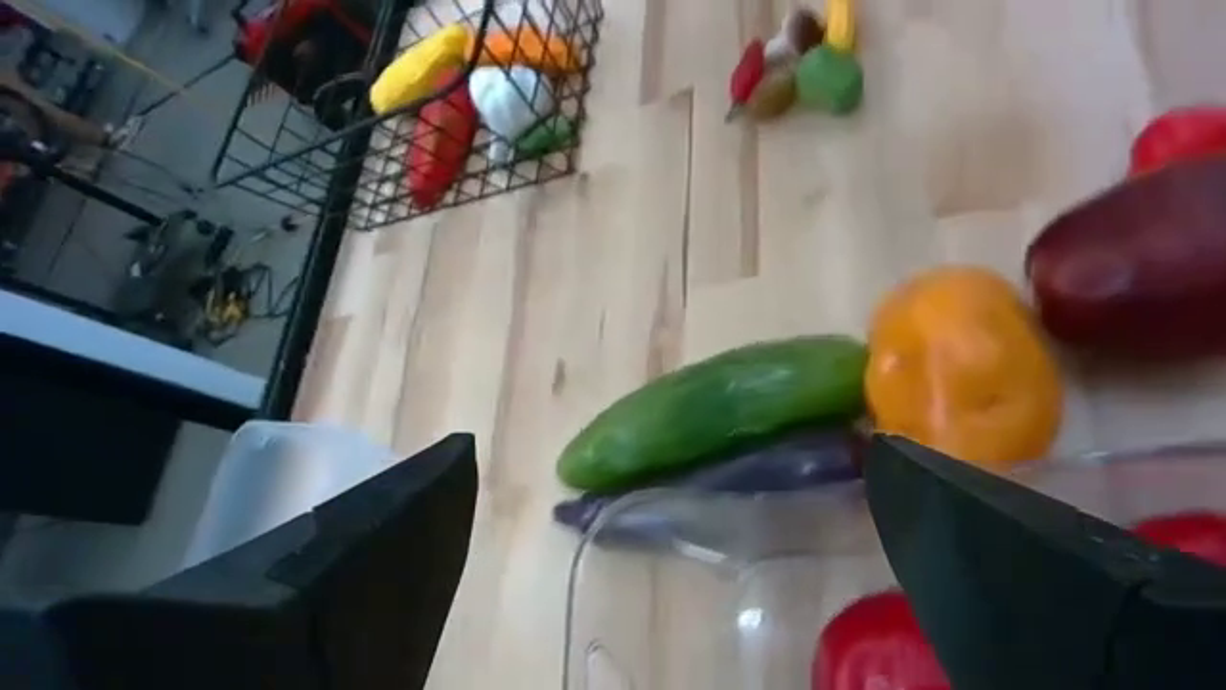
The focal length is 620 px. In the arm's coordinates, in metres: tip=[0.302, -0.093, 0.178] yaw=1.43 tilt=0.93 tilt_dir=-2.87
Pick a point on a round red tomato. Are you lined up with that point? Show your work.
Round red tomato: at (874, 654)
Spot straight below the gripper: (859, 578)
Offset right in the picture ≈ 0.009 m
Offset up in the picture ≈ -0.030 m
Picture right, in the arm's axes = (cos(yaw), sin(yaw)) = (cos(1.43), sin(1.43)) = (0.140, 0.990)
Picture up, in the arm's axes = (-sin(yaw), cos(yaw)) = (-0.990, 0.140)
Move = offset right × picture right + offset up × picture up = 0.009 × (0.140, 0.990) + (-0.030) × (-0.990, 0.140) = (0.031, 0.005) m
New position = tip + move = (0.302, -0.093) + (0.031, 0.005) = (0.333, -0.088) m
Length of the move = √(0.031² + 0.005²) = 0.031 m
Lined up (within 0.02 m)? 0.031 ≥ 0.02, so no
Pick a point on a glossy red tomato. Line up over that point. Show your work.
Glossy red tomato: at (1190, 529)
Spot straight below the gripper: (859, 578)
Offset right in the picture ≈ 0.097 m
Offset up in the picture ≈ -0.001 m
Picture right, in the arm's axes = (cos(yaw), sin(yaw)) = (cos(1.43), sin(1.43)) = (0.140, 0.990)
Picture up, in the arm's axes = (-sin(yaw), cos(yaw)) = (-0.990, 0.140)
Move = offset right × picture right + offset up × picture up = 0.097 × (0.140, 0.990) + (-0.001) × (-0.990, 0.140) = (0.015, 0.096) m
New position = tip + move = (0.302, -0.093) + (0.015, 0.096) = (0.317, 0.003) m
Length of the move = √(0.015² + 0.096²) = 0.097 m
Already lined up (within 0.02 m)? 0.097 ≥ 0.02, so no
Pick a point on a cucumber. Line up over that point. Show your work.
Cucumber: at (769, 386)
Spot straight below the gripper: (859, 578)
Offset right in the picture ≈ -0.019 m
Offset up in the picture ≈ 0.078 m
Picture right, in the arm's axes = (cos(yaw), sin(yaw)) = (cos(1.43), sin(1.43)) = (0.140, 0.990)
Picture up, in the arm's axes = (-sin(yaw), cos(yaw)) = (-0.990, 0.140)
Move = offset right × picture right + offset up × picture up = -0.019 × (0.140, 0.990) + 0.078 × (-0.990, 0.140) = (-0.080, -0.008) m
New position = tip + move = (0.302, -0.093) + (-0.080, -0.008) = (0.222, -0.101) m
Length of the move = √((-0.080)² + (-0.008)²) = 0.080 m
Already lined up (within 0.02 m)? 0.080 ≥ 0.02, so no
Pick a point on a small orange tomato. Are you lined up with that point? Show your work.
Small orange tomato: at (964, 376)
Spot straight below the gripper: (859, 578)
Offset right in the picture ≈ 0.055 m
Offset up in the picture ≈ 0.054 m
Picture right, in the arm's axes = (cos(yaw), sin(yaw)) = (cos(1.43), sin(1.43)) = (0.140, 0.990)
Picture up, in the arm's axes = (-sin(yaw), cos(yaw)) = (-0.990, 0.140)
Move = offset right × picture right + offset up × picture up = 0.055 × (0.140, 0.990) + 0.054 × (-0.990, 0.140) = (-0.046, 0.062) m
New position = tip + move = (0.302, -0.093) + (-0.046, 0.062) = (0.256, -0.031) m
Length of the move = √((-0.046)² + 0.062²) = 0.077 m
Lined up (within 0.02 m)? 0.077 ≥ 0.02, so no
